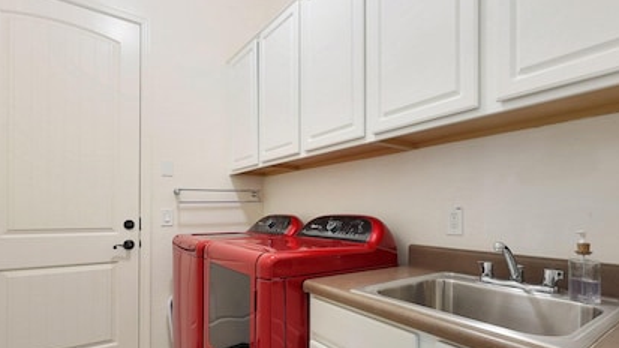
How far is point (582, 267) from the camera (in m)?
1.008
